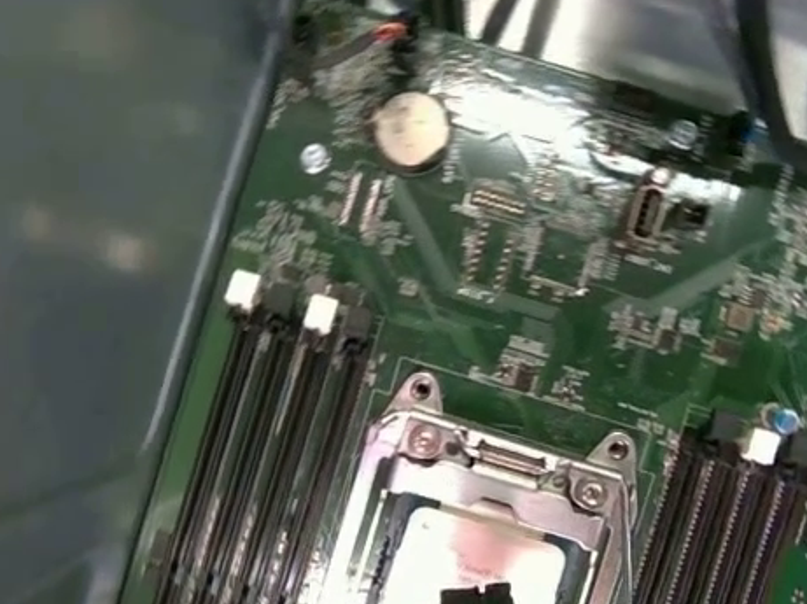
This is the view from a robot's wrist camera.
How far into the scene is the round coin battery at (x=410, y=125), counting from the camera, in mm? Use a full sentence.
From the lens, the round coin battery at (x=410, y=125) is about 184 millimeters away.
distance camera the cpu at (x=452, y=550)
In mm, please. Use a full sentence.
Relative to the camera, the cpu at (x=452, y=550) sits at a depth of 182 millimeters.
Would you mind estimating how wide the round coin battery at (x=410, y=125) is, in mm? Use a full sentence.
Measured across, the round coin battery at (x=410, y=125) comes to 21 millimeters.
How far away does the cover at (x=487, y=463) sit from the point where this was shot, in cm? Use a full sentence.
The cover at (x=487, y=463) sits 18.4 centimeters from the camera.
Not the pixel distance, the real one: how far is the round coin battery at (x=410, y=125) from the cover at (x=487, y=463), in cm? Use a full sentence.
The real-world distance between the round coin battery at (x=410, y=125) and the cover at (x=487, y=463) is approximately 9.2 centimeters.
